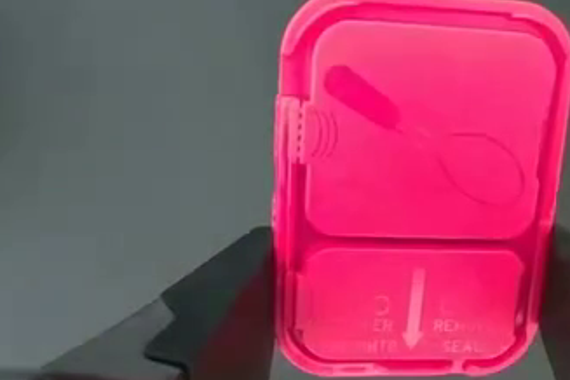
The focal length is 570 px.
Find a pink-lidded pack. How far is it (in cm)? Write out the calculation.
Pixel: (429, 75)
Edge pixels: (276, 177), (554, 196)
Size in the image = sqrt((554 - 276)**2 + (196 - 177)**2) = 279 px
True size ~ 4.7 cm
Distance from the camera = focal length * true size / size in the image = 570 * 4.7 / 279 = 9.6 cm
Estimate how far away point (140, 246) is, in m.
0.357
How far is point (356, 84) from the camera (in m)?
0.087
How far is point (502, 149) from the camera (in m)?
0.092
